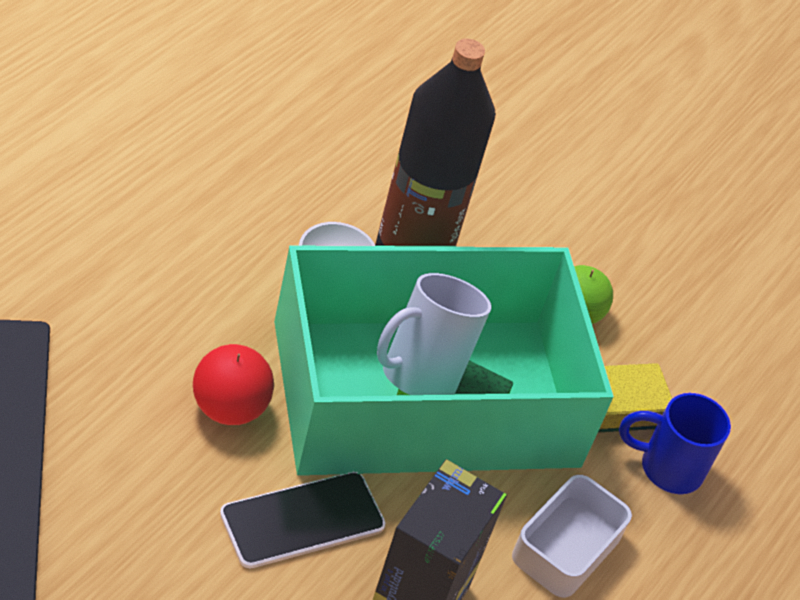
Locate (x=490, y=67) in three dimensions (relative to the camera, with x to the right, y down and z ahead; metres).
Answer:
(0.116, -0.297, 2.136)

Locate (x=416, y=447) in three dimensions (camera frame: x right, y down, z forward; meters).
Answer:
(0.016, 0.146, 1.659)

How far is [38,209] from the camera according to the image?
183.3 centimetres

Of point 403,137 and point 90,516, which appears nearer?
point 90,516

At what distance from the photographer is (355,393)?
1741 millimetres

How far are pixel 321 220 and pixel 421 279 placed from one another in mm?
274

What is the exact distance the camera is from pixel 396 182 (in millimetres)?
1776

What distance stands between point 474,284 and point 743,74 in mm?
643

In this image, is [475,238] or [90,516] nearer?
[90,516]

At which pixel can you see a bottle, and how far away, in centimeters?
(440, 154), 170.8 centimeters

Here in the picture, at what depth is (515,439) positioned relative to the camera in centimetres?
167.6

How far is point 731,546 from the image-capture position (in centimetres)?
170.4

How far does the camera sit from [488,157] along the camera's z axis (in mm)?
2023

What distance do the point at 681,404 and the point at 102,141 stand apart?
72.2 centimetres

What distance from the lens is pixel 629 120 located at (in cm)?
211.8

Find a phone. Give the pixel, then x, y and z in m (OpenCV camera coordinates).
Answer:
(301, 519), at (-0.095, 0.212, 1.619)

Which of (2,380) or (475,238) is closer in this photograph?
(2,380)

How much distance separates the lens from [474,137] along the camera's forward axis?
5.565 ft

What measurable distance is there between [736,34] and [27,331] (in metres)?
1.090
